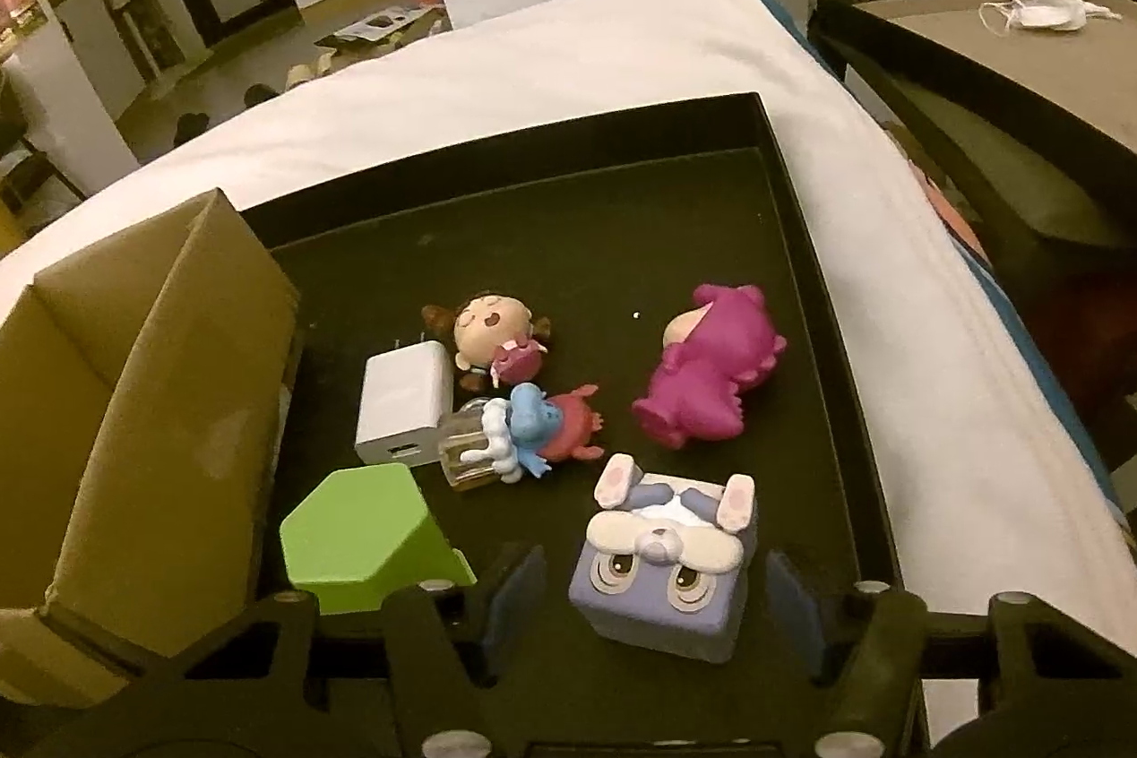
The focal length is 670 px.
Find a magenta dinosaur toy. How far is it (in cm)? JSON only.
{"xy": [713, 366], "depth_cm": 22.0}
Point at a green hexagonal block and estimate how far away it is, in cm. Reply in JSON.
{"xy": [364, 545], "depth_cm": 16.5}
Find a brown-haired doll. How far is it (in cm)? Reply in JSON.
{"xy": [494, 334], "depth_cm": 25.0}
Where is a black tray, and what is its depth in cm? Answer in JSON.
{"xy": [825, 343], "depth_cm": 23.2}
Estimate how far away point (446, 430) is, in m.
0.23
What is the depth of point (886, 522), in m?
0.17
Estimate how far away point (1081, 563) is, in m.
0.17
